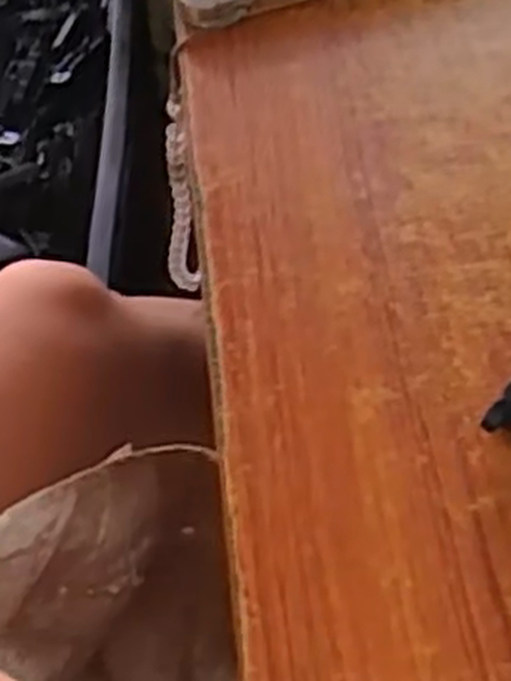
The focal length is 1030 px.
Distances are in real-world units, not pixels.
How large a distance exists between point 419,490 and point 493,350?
5.1 cm

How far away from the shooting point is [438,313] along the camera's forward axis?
0.313m

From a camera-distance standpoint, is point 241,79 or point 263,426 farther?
point 241,79

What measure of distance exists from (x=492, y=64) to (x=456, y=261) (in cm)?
9.9

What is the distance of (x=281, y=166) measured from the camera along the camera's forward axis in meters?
0.349

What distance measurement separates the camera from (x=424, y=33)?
0.392 metres

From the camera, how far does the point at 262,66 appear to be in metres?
0.384

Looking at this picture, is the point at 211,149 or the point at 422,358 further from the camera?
the point at 211,149

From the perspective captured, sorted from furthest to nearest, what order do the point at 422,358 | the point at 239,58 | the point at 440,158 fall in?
the point at 239,58 > the point at 440,158 > the point at 422,358

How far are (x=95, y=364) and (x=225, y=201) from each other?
0.141m

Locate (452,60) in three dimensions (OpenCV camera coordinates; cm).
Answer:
(7.5, -10.6, 38.2)

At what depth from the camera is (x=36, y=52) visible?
2.952ft

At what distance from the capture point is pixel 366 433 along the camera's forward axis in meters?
0.291

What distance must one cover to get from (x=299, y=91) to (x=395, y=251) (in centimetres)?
8.3

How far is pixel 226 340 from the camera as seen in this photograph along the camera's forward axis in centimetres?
30.8

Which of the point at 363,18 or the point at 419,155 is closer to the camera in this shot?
the point at 419,155

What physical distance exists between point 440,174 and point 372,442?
0.107m

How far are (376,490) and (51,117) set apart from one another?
0.658 metres

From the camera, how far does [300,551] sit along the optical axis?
0.891 ft

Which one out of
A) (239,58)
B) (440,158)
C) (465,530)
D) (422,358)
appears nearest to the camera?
(465,530)

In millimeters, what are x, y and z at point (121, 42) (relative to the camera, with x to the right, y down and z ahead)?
(-111, -245, 832)

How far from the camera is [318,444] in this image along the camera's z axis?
11.40 inches

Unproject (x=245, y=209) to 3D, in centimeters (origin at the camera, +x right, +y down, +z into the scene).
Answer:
(-0.3, -4.3, 33.7)
